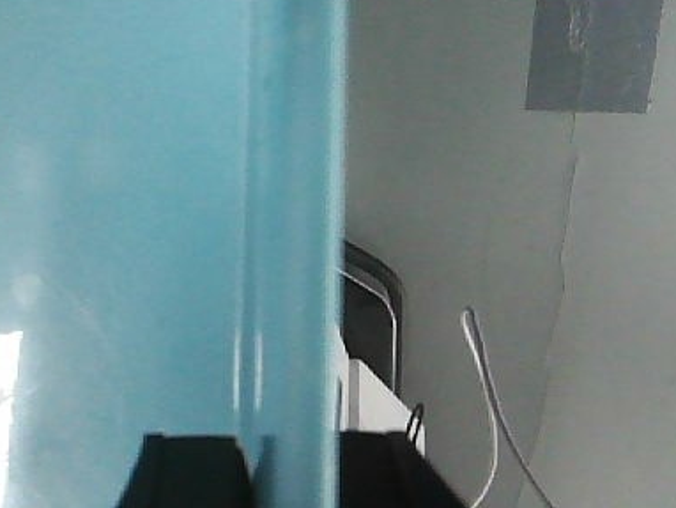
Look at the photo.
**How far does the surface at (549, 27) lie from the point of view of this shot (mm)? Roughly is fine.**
995 mm

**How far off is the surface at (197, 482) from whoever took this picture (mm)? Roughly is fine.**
95 mm

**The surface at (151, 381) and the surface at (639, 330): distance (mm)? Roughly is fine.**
971 mm

